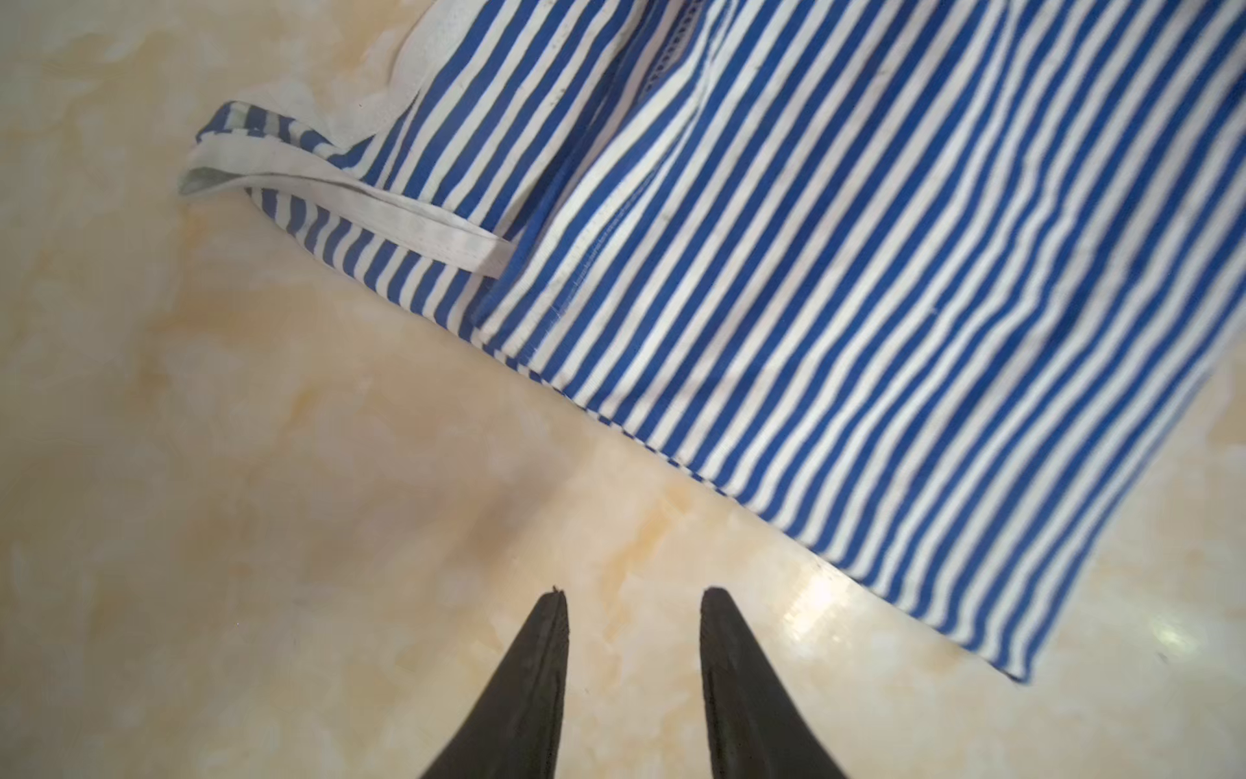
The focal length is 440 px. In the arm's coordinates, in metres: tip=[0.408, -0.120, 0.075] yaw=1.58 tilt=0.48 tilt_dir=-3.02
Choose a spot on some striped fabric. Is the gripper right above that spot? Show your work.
Striped fabric: at (876, 269)
Spot straight below the gripper: (635, 527)
Offset right in the picture ≈ 0.080 m
Offset up in the picture ≈ 0.084 m
Picture right, in the arm's axes = (cos(yaw), sin(yaw)) = (cos(1.58), sin(1.58)) = (-0.009, 1.000)
Picture up, in the arm's axes = (-sin(yaw), cos(yaw)) = (-1.000, -0.009)
Move = offset right × picture right + offset up × picture up = 0.080 × (-0.009, 1.000) + 0.084 × (-1.000, -0.009) = (-0.085, 0.079) m
Goal = tip + move = (0.408, -0.120) + (-0.085, 0.079) = (0.323, -0.041) m
Distance to move = √((-0.085)² + 0.079²) = 0.116 m
Lined up (within 0.02 m)? 0.116 ≥ 0.02, so no
